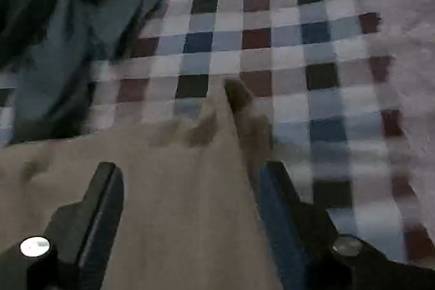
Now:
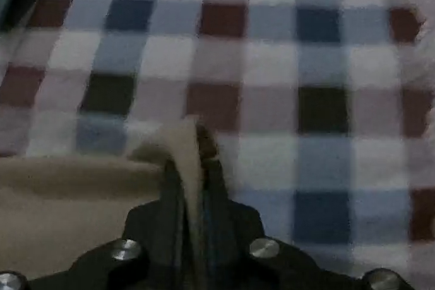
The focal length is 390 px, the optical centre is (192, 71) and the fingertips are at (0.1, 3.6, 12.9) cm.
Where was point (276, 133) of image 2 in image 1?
[295, 91]
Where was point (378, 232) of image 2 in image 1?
[363, 133]
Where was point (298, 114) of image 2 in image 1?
[307, 79]
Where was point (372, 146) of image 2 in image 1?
[354, 90]
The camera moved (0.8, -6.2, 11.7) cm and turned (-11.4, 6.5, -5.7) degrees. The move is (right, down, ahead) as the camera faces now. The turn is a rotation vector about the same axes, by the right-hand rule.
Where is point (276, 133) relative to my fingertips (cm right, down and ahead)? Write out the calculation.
Same point in image 1: (295, 91)
Lens distortion: small
With the camera's turn undone = (295, 91) rotated by (11.4, -6.5, 5.7) degrees = (251, 21)
Disparity in y = 21 - 133 = -112 px
Pixels from centre = 21 - 71 = -50 px
Depth = (focal length · move down - pixels from centre · move ahead) / disparity = (390 · (-6.2) - (-50) · 11.7) / (-112) = (-2418 - (-585)) / (-112) = -1833 / (-112) = 16.4 cm
Right of the camera = (x - centre x) · depth / focal length = (276 - 192) · 16.4 / 390 = 3.5 cm
Down from the camera = (y - centre y) · depth / focal length = (133 - 71) · 16.4 / 390 = 2.6 cm
Offset = (right, down, depth) - fingertips = (3.5, 2.6, 16.4) - (0.1, 3.6, 12.9) = (3.4, -1.0, 3.5) cm
Between the fingers? no
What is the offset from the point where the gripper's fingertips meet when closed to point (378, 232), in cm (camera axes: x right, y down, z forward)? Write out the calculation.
Same point in image 1: (363, 133)
Lens distortion: too large to triangulate
Estimated depth ≈ 13.5 cm
Right of the camera ≈ 7.5 cm
Down from the camera ≈ 6.5 cm
Offset = (right, down, depth) - fingertips = (7.5, 6.5, 13.5) - (0.1, 3.6, 12.9) = (7.4, 2.9, 0.6) cm
Between the fingers? no
